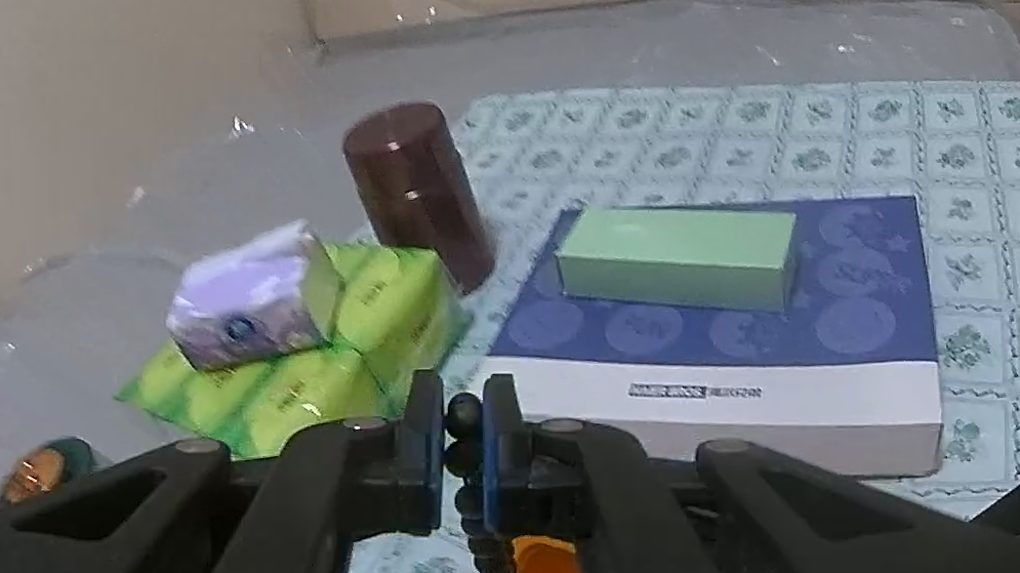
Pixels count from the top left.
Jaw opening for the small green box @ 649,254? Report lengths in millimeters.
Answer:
78 mm
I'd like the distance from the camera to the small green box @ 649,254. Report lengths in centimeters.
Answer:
57.4 cm
